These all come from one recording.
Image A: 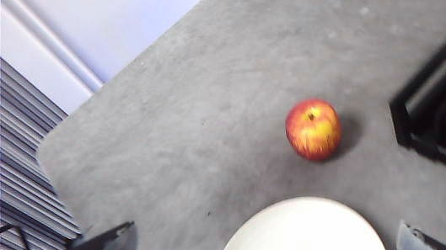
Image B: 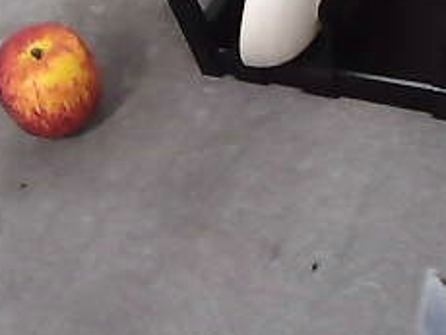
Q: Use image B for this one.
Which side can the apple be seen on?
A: left
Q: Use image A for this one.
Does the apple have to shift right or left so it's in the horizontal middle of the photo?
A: left
